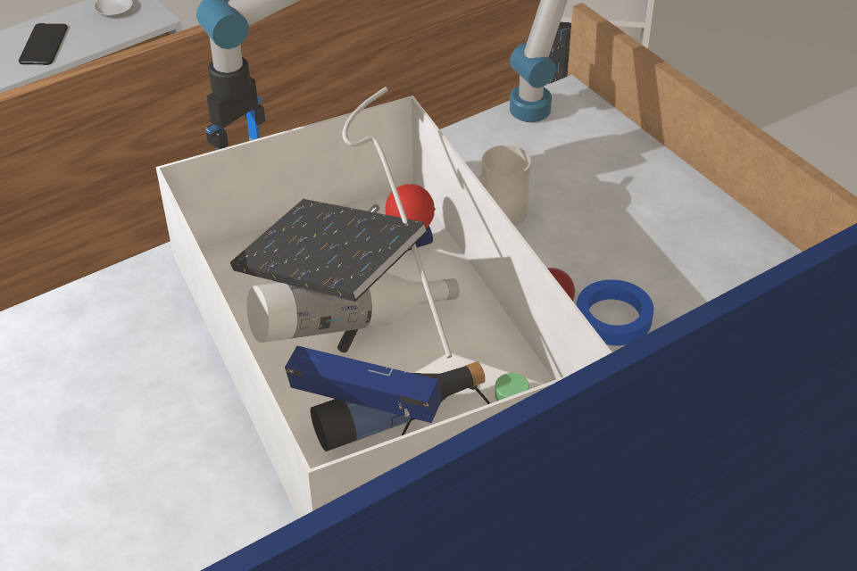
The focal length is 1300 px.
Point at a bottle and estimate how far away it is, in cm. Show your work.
Pixel: (334, 313)
Endpoints: (247, 315), (425, 293)
Size in the image = sqrt((425 - 247)^2 + (315 - 293)^2) = 179 px
Real size: about 25.3 cm
Depth = focal length * real size / size in the image = 1300 * 25.3 / 179 = 183.7 cm
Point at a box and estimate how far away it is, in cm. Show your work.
Pixel: (364, 384)
Endpoints: (286, 364), (440, 402)
Size in the image = sqrt((440 - 286)^2 + (402 - 364)^2) = 159 px
Real size: about 20.4 cm
Depth = focal length * real size / size in the image = 1300 * 20.4 / 159 = 166.8 cm
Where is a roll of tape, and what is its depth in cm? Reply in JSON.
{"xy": [622, 294], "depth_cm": 187.2}
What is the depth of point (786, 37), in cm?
402.1
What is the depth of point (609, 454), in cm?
118.7
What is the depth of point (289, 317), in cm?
169.6
